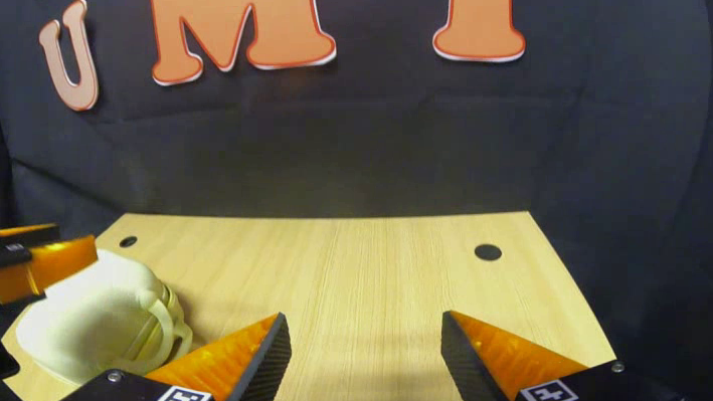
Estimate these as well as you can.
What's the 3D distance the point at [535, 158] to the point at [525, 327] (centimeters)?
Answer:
about 38.2 cm
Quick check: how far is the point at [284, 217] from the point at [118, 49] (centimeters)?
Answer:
about 58.5 cm
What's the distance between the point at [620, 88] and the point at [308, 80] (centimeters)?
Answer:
about 63.2 cm
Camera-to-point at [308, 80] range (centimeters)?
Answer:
about 52.1 cm
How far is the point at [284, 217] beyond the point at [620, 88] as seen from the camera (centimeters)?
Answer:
about 29.6 cm
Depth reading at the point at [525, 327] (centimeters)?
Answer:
about 42.6 cm
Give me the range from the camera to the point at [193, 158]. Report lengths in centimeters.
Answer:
about 64.8 cm
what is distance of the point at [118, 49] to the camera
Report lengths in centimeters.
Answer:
about 45.7 cm
